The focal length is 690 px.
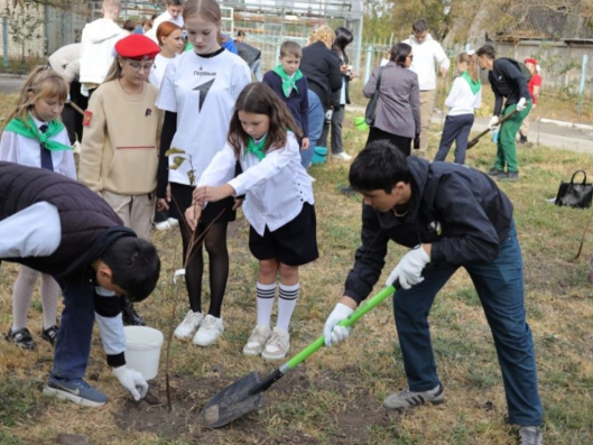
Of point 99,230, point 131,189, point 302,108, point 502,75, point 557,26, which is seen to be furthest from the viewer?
point 557,26

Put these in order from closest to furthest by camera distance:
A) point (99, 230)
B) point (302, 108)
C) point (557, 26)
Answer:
point (99, 230) < point (302, 108) < point (557, 26)

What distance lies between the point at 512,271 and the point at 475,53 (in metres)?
6.50

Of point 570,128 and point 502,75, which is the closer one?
point 502,75

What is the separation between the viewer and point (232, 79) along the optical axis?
3.68 meters

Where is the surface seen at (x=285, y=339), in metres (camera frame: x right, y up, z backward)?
(-0.06, -0.65, -3.82)

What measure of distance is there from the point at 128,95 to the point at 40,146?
0.61 meters

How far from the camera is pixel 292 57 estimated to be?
18.0 feet

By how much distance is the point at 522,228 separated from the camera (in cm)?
663

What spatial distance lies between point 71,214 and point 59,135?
3.36 ft

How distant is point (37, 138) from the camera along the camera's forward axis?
131 inches

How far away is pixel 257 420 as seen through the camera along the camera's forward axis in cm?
313

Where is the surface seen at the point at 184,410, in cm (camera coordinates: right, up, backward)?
(-52, -87, -317)

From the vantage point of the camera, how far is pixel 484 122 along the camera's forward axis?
14.9 m

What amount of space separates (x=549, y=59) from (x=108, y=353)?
17.5m

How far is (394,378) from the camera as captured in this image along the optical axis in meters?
3.63

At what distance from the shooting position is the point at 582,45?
20011mm

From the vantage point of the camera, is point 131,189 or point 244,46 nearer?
point 131,189

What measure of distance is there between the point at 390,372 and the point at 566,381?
3.09ft

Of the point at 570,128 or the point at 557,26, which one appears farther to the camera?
the point at 557,26

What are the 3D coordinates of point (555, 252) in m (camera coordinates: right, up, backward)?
(2.23, -0.26, -5.93)

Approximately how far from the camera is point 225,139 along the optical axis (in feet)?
12.2

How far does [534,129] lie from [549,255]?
950 centimetres
